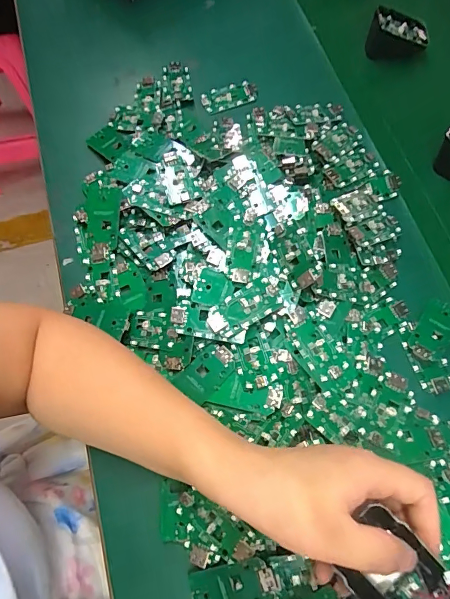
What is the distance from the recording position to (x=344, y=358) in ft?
1.065

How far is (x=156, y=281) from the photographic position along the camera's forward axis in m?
0.363

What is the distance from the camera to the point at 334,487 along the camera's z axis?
0.198 m

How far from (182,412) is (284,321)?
0.424ft

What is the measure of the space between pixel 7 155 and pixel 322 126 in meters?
1.134

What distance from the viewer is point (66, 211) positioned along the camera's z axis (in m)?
0.396

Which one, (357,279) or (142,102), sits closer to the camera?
(357,279)

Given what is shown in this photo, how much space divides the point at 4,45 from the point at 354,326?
108.5 centimetres

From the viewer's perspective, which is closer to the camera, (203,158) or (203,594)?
(203,594)

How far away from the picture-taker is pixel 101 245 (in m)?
0.379

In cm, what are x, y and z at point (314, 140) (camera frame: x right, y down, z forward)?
(9.3, -16.5, 41.9)

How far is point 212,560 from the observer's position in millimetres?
280

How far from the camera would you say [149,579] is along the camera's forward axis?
284 mm

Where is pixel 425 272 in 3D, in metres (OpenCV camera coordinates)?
(0.190, -0.025, 0.374)

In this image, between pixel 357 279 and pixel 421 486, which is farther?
pixel 357 279

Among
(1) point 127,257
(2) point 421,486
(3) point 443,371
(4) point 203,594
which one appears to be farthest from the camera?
(1) point 127,257

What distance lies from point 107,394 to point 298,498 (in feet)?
0.437

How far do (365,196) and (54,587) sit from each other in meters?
0.432

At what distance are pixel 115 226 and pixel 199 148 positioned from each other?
0.118 m

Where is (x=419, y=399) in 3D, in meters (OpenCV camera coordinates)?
(0.163, 0.084, 0.328)

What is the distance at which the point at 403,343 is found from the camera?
1.136 feet

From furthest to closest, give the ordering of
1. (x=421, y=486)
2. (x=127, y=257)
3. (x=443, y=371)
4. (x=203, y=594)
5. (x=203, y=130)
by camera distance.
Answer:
(x=203, y=130) → (x=127, y=257) → (x=443, y=371) → (x=203, y=594) → (x=421, y=486)

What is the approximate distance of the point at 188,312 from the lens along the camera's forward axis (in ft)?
1.092
